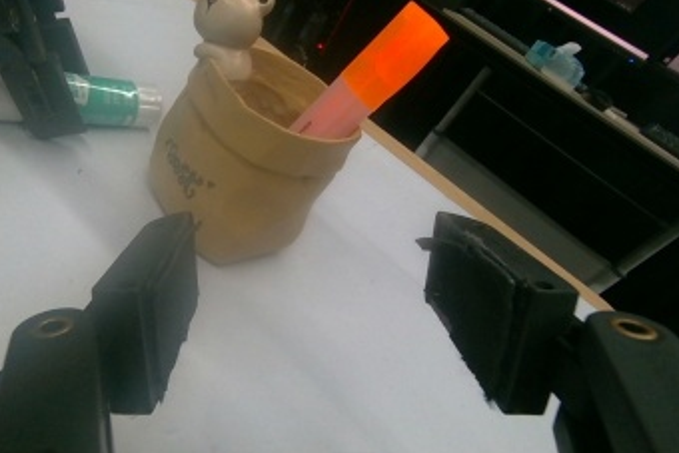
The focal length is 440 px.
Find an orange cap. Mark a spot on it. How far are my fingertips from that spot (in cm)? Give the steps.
Where the fingertips would meet: pixel (312, 256), depth ≈ 11.2 cm
Orange cap: pixel (402, 48), depth ≈ 16.7 cm
Ahead = object depth - fingertip depth = 16.7 - 11.2 = 5.5 cm
Right of the fingertips ≈ 3.9 cm
Down from the fingertips ≈ -7.7 cm
Total distance = √(ahead² + right² + down²) = √(5.5² + 3.9² + (-7.7)²) = 10.2 cm
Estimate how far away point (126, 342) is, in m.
0.069
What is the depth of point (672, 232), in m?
1.265
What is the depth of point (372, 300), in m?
0.235
